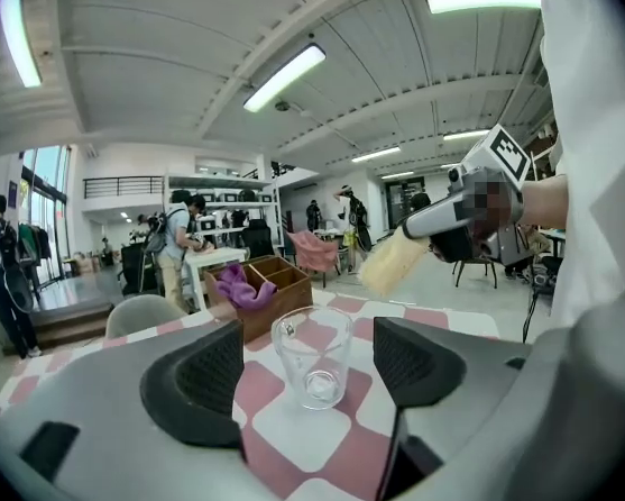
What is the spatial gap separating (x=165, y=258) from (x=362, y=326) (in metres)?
1.91

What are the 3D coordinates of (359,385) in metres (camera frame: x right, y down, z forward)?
(0.062, 0.179, 0.189)

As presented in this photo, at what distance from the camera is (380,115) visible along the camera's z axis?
243.7cm

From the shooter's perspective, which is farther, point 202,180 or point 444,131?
point 444,131

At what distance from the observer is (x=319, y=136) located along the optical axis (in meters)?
2.92

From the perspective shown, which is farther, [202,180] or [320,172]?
[320,172]

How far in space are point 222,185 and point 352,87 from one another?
2.65 metres

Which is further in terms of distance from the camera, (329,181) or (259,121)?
(329,181)

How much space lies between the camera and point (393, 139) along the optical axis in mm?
3414

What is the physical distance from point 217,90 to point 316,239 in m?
2.78

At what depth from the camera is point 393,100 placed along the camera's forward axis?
1.93 meters

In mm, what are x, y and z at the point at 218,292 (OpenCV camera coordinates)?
(-166, 77, 275)

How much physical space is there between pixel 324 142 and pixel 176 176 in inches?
121.76

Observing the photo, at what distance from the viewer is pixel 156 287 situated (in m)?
1.73

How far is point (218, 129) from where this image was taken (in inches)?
94.27

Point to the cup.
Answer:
(311,356)

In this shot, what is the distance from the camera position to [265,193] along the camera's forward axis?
3094 millimetres

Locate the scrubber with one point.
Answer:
(389,266)

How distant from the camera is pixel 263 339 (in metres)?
0.29
